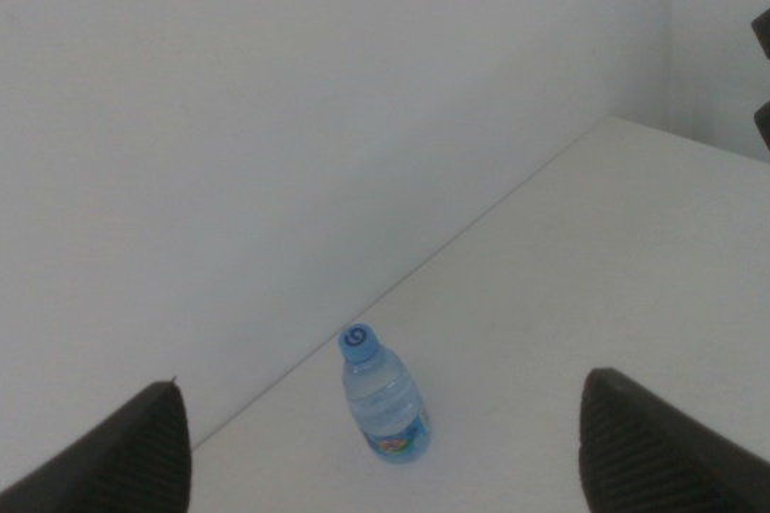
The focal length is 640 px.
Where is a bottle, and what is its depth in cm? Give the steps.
Position in the image: (381, 389)
Opposite edges: (350, 408), (411, 378)
Span in pixels = √((411 − 350)² + (408 − 378)²) = 68 px
Physical span ≈ 6.0 cm
Depth = focal length × physical span ÷ span in pixels = 640 × 6.0 ÷ 68 = 56.5 cm
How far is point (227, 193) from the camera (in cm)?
59.3
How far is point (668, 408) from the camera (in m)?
0.100
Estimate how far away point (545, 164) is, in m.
0.871
